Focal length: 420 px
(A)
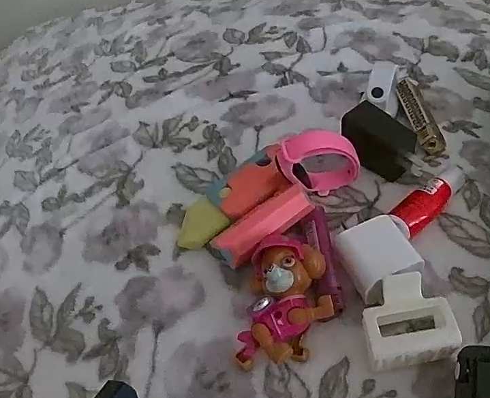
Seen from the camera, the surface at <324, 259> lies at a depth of 0.25 m.
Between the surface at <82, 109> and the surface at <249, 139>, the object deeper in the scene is the surface at <82, 109>.
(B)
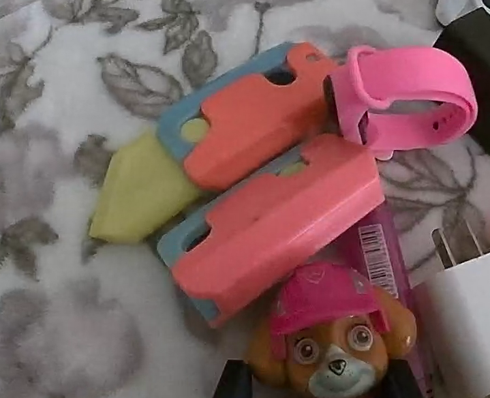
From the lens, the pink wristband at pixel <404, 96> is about 0.11 m away.
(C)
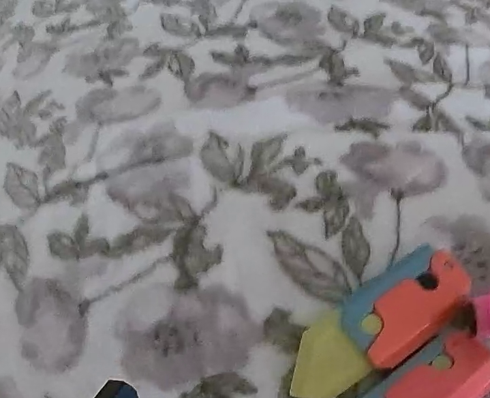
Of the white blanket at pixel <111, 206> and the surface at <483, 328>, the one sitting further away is the white blanket at pixel <111, 206>.
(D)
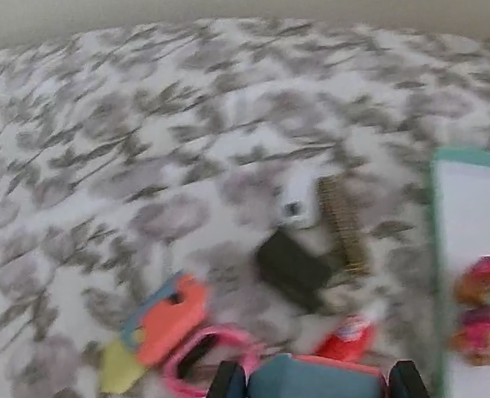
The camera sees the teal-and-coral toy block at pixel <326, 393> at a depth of 0.11 m.
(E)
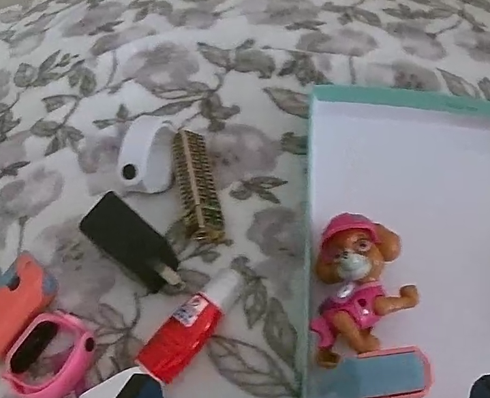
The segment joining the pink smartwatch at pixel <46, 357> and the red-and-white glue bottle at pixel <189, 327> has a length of 0.10 m.
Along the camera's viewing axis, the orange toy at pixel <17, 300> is 0.23 m out.
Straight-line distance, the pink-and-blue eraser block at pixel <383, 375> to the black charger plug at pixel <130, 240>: 0.15 m.
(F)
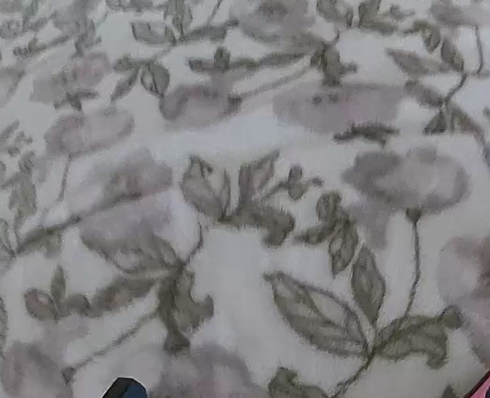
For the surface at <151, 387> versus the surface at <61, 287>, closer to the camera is the surface at <151, 387>.
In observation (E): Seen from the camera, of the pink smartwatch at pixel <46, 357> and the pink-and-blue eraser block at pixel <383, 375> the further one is the pink smartwatch.
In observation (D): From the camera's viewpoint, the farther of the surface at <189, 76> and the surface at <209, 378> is the surface at <189, 76>.
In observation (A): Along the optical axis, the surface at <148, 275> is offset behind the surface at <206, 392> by 0.06 m.
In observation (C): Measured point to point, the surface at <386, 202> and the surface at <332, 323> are 0.09 m apart.
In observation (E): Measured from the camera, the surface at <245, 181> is 0.29 m away.
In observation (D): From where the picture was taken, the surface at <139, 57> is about 0.52 m away.
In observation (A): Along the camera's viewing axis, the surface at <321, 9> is 0.51 m out.
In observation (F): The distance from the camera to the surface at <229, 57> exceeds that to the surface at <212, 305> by 0.09 m.
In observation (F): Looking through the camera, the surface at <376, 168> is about 0.22 m away.
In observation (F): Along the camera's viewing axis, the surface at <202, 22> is 0.32 m out.
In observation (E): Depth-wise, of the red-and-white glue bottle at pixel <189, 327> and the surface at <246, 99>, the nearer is the red-and-white glue bottle at pixel <189, 327>.
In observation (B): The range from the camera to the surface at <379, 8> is 0.20 m.
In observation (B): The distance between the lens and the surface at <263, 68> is 0.15 m.
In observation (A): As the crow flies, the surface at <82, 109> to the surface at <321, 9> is 0.32 m.
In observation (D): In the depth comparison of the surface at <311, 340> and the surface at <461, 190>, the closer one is the surface at <311, 340>.
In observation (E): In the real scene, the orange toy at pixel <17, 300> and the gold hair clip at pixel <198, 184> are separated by 0.14 m, point to point.
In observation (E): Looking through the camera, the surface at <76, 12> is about 0.44 m away.
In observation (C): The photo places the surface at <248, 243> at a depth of 0.23 m.
